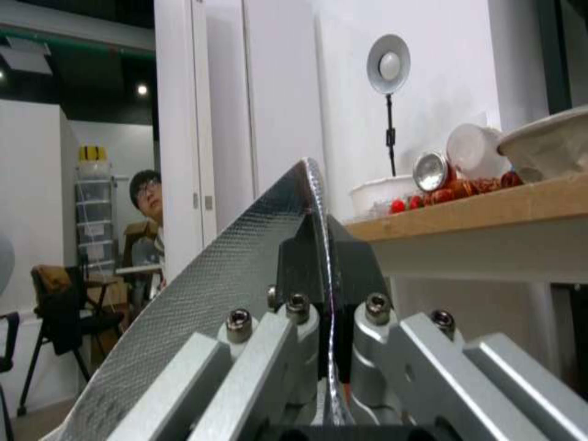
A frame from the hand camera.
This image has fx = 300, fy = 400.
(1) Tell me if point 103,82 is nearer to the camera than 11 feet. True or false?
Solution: false
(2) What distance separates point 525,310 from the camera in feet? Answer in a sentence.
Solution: In camera coordinates, point 525,310 has a depth of 2.8 feet.
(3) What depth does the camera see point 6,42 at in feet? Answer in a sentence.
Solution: In camera coordinates, point 6,42 has a depth of 14.1 feet.
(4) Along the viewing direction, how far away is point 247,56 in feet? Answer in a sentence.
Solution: In camera coordinates, point 247,56 has a depth of 4.9 feet.
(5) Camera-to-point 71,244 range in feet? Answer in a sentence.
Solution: Relative to the camera, point 71,244 sits at a depth of 10.8 feet.
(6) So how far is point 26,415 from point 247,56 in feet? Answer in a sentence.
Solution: Point 26,415 and point 247,56 sit about 8.3 feet from each other.
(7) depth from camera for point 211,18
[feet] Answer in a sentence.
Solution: Point 211,18 is at a depth of 4.9 feet.
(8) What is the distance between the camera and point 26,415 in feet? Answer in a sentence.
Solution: Along the camera's viewing axis, point 26,415 is 7.1 feet out.
